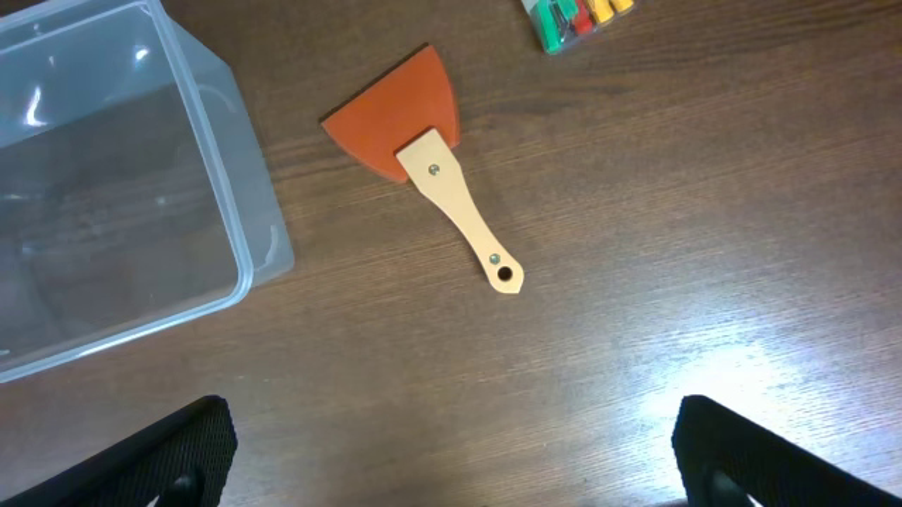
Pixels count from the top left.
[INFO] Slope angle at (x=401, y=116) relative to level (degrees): 5
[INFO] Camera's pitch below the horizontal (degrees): 85
